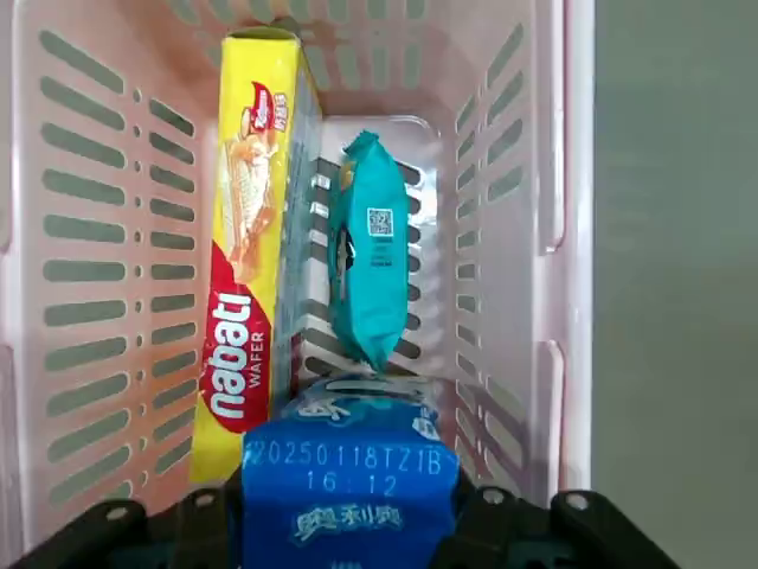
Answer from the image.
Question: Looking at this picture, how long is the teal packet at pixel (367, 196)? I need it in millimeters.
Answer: 119 mm

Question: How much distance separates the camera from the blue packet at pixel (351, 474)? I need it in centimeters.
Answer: 11.7 cm

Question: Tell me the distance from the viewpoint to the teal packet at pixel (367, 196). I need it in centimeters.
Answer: 23.8 cm

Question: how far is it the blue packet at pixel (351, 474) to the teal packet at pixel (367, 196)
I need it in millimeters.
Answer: 154 mm

